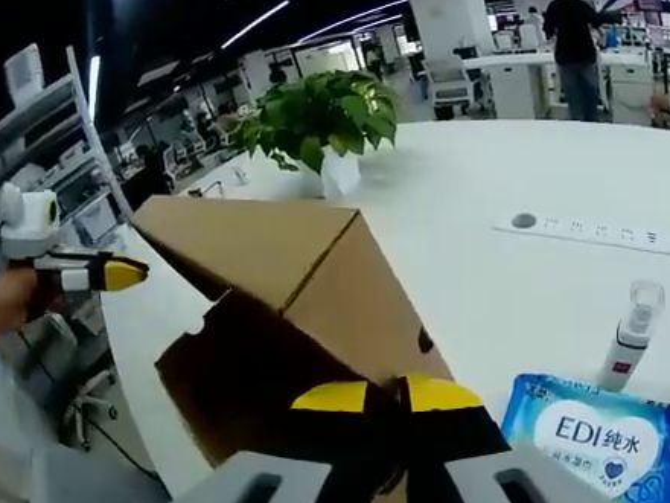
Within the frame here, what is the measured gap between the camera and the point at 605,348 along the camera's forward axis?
0.223 m

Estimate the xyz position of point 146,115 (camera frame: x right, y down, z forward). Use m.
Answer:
(-4.036, -2.697, 5.410)

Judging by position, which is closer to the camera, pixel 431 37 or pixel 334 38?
pixel 431 37

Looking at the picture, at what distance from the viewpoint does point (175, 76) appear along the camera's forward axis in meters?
5.456

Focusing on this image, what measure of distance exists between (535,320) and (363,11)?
21.608ft

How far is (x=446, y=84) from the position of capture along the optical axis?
280.3 cm

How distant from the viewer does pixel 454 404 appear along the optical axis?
0.082 metres

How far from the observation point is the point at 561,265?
0.334m

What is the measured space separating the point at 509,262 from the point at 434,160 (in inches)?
17.31

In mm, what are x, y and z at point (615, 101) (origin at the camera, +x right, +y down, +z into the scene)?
(2288, -1256, 1671)

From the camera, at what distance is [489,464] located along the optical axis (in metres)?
0.052

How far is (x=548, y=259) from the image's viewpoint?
351 mm

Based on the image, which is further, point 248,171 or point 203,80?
point 203,80

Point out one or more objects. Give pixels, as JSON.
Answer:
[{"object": "blue soft pack", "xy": [629, 454]}]

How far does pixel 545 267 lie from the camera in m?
0.344

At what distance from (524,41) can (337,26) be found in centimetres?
363.9

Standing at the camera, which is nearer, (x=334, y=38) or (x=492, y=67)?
(x=492, y=67)

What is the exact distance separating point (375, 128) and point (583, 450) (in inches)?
25.45
